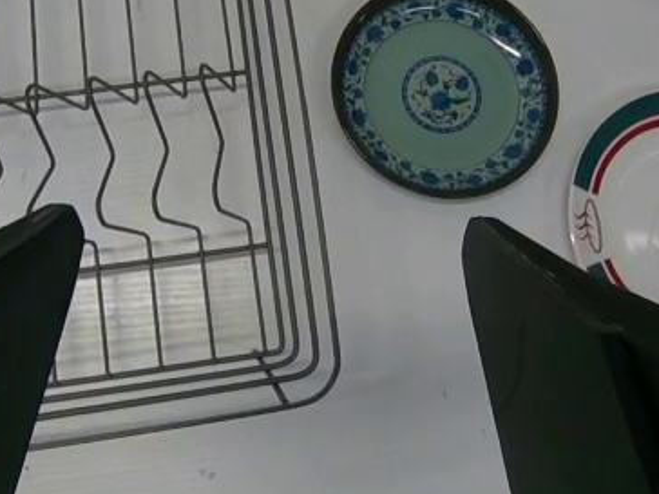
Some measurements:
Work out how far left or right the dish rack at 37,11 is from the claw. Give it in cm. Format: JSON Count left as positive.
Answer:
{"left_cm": 16.9}
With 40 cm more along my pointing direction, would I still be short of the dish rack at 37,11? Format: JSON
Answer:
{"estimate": false}
